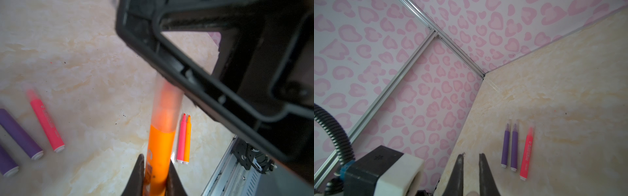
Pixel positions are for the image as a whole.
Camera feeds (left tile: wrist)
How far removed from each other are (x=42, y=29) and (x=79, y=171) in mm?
312

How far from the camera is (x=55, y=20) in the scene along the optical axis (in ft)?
0.93

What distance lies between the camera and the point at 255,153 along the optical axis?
0.38 m

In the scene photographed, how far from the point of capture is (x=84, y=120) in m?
0.23

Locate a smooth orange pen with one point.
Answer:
(160, 147)

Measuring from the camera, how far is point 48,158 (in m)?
0.19

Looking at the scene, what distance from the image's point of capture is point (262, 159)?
37.9 centimetres

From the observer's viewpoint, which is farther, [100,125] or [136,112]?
[136,112]

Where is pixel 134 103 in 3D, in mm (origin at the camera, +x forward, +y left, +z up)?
(283, 47, -14)

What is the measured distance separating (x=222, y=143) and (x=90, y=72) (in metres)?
0.43

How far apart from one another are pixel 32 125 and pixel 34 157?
0.05 meters

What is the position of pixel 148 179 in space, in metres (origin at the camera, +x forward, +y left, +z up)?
(0.067, 0.003, -0.046)

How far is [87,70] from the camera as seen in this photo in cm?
26.8

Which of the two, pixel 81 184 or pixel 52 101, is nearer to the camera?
pixel 81 184

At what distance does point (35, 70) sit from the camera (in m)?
0.23

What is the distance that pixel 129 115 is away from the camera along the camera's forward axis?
0.876ft

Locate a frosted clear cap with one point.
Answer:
(167, 104)

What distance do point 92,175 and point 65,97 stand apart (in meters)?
0.15

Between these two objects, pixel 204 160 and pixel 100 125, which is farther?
pixel 204 160
